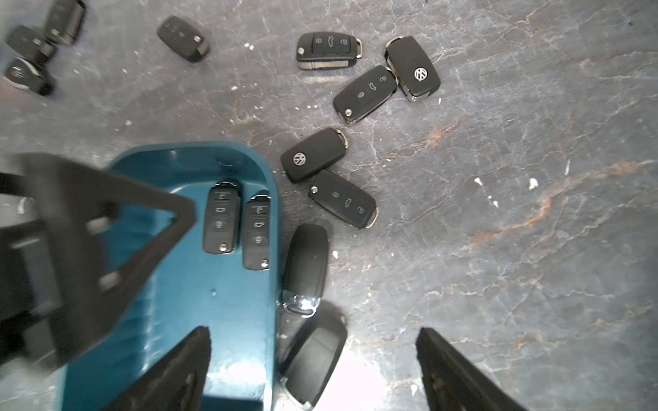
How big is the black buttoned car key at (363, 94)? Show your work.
Physical size ~ 6.7 cm
Opposite edges: (338, 113), (393, 74)
Size in pixels = sqrt((393 - 338)**2 + (113 - 74)**2) = 67 px
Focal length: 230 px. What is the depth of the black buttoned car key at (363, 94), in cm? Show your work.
Depth = focal length * physical size / size in pixels = 230 * 6.7 / 67 = 23.0 cm
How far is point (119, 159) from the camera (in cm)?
19.3
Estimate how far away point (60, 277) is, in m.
0.077
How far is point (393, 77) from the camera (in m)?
0.239
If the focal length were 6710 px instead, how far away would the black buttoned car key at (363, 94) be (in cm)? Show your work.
Depth = focal length * physical size / size in pixels = 6710 * 6.7 / 67 = 671.0 cm
